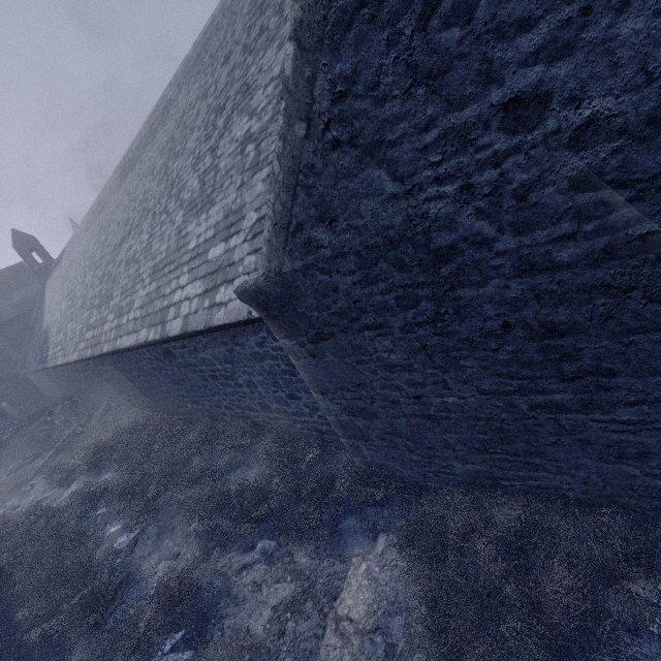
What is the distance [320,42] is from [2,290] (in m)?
42.0

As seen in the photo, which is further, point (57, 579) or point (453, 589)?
point (57, 579)

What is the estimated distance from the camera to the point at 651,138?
1559 mm

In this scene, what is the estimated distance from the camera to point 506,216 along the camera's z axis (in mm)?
2023

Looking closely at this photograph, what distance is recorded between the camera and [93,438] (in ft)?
37.7

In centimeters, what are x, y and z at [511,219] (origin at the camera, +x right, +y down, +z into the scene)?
(111, -68, 202)

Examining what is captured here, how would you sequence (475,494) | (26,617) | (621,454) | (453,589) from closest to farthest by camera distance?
1. (621,454)
2. (453,589)
3. (475,494)
4. (26,617)

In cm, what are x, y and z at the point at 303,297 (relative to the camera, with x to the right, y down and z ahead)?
(-27, -32, 325)

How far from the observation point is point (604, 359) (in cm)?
223

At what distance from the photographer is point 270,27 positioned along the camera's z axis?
5.90 metres

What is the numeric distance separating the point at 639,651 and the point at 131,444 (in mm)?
10282

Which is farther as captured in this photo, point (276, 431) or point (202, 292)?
point (276, 431)

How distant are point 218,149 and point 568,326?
664 cm

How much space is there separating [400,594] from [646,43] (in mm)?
4429

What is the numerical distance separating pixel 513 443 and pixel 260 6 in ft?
29.2

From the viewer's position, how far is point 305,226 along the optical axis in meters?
2.77

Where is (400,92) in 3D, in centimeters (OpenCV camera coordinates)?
(41, -139, 192)

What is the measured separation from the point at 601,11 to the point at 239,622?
5.85m

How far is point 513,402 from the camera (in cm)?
277

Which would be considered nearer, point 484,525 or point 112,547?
point 484,525

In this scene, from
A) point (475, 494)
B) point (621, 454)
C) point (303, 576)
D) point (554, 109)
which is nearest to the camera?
point (554, 109)

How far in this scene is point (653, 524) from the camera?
2803mm

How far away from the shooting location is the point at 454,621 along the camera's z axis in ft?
9.25
